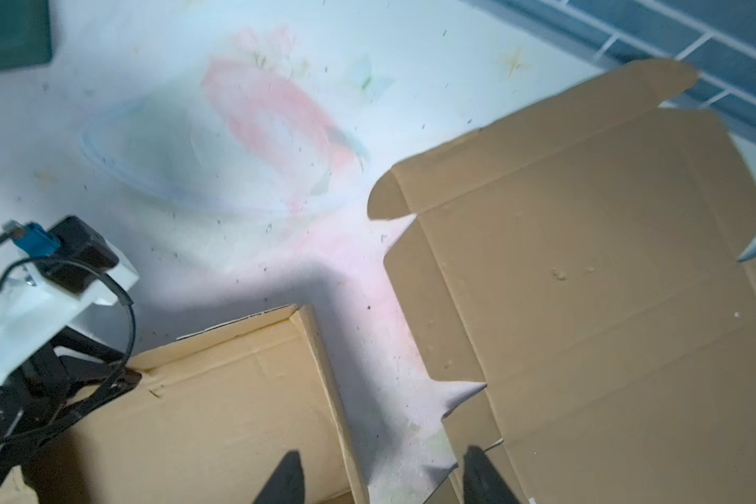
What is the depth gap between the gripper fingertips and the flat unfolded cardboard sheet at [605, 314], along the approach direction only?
219 millimeters or so.
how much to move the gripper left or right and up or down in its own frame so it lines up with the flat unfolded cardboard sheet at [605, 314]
The gripper should go 217 millimeters to the right and 108 millimeters down.
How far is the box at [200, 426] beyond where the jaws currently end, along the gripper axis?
About 165 millimeters.
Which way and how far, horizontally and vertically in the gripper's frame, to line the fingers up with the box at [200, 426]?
Aligning the claw with the box at [200, 426] in the end effector's frame takes 156 millimeters to the left and 180 millimeters down.
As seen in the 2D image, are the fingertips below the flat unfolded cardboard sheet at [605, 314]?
Yes.
